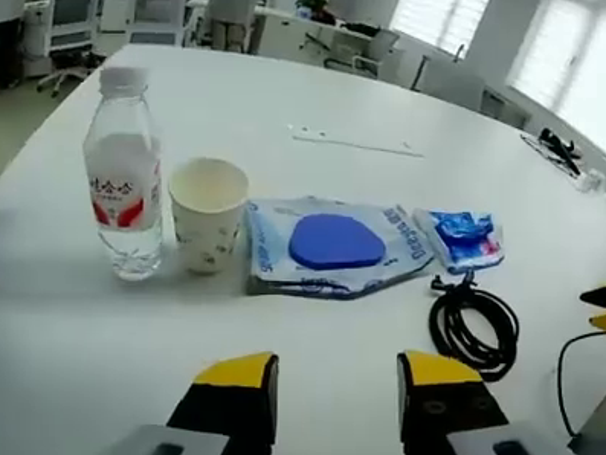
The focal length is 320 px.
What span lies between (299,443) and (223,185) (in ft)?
0.693

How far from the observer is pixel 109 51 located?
7.965 ft

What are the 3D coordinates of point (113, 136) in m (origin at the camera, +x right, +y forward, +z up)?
(-0.119, 0.169, 0.054)

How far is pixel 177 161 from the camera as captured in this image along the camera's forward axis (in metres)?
0.400

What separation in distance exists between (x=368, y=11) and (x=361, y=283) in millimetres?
5634

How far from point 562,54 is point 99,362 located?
10.610 feet

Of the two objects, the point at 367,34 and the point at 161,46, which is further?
the point at 367,34

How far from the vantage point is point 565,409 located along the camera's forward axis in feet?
0.732

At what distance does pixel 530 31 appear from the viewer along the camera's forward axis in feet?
6.568

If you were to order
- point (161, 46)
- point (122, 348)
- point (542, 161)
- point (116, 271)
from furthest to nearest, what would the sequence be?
point (542, 161) → point (161, 46) → point (116, 271) → point (122, 348)

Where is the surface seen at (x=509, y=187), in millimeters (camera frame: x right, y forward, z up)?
(501, 666, 96)

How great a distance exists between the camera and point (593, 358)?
286 mm

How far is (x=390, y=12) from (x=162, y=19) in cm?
358.5

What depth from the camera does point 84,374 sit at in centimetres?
17.7

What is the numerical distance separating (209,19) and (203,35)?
187 millimetres

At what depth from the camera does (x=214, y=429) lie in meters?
0.068

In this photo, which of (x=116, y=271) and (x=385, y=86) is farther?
(x=385, y=86)

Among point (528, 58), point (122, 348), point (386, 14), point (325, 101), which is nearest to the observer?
point (122, 348)

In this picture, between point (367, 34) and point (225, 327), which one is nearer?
point (225, 327)

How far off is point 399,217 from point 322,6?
12.398 ft

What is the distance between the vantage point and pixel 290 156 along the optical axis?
0.482 meters

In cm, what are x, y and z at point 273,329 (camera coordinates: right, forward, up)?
(-2.5, 25.6, -8.3)

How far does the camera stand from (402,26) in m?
3.844
